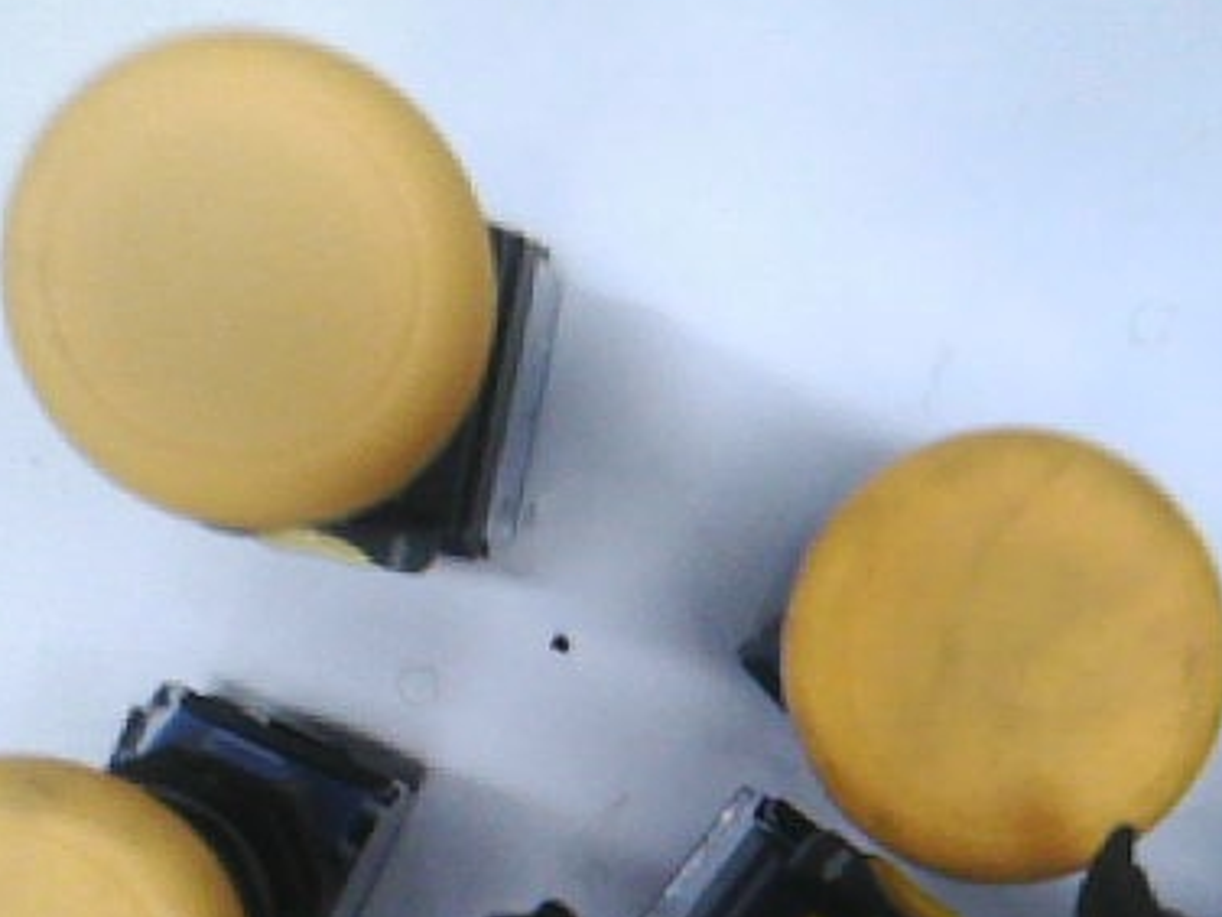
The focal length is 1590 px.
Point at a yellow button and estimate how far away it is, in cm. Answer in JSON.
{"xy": [248, 242], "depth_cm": 12.7}
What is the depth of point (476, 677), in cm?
20.5
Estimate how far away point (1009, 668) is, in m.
0.134
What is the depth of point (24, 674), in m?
0.201
